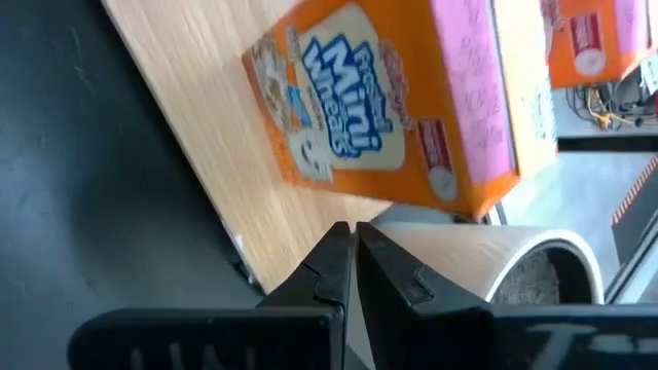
Could you tell me how far apart pixel (568, 160) and the orange box at (380, 98) really are?
A. 2572 mm
B. 845 mm
C. 1474 mm
D. 484 mm
A
Along the viewing direction, how far away is pixel (374, 118)?
A. 56 mm
B. 104 mm
C. 193 mm
D. 30 mm
B
Pixel (564, 200) is further than pixel (276, 234) by how much?
A. 1976 mm
B. 735 mm
C. 3239 mm
D. 1205 mm
A
Please report the distance between the lens and pixel (568, 160).
A. 2151 mm
B. 1087 mm
C. 8419 mm
D. 4255 mm
A
Is distance camera to the orange box at (380, 98) smaller than 200 mm?
A. Yes
B. No
A
Which of pixel (97, 85) and pixel (569, 51) is at the front, depth-wise?
A. pixel (97, 85)
B. pixel (569, 51)
B
From the camera, how far is pixel (362, 181)?
A. 124 mm
B. 37 mm
C. 56 mm
D. 83 mm
A
Now find how far pixel (569, 51) is from pixel (362, 181).
A. 187 mm
B. 98 mm
B
